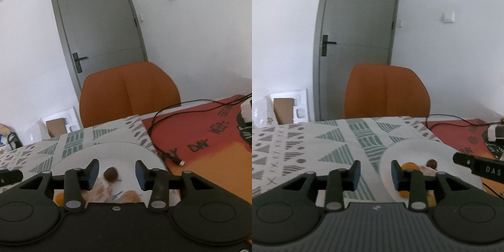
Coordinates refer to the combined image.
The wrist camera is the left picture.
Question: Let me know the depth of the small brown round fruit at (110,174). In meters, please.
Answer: Estimated at 0.228 m.

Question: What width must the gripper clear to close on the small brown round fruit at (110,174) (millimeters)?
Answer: Somewhere near 24 mm.

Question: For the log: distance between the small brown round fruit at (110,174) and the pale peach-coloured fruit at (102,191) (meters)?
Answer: That's roughly 0.039 m.

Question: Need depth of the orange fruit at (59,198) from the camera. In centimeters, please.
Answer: Roughly 19.5 cm.

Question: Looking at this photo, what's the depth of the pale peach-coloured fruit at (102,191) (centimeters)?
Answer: Approximately 19.5 cm.

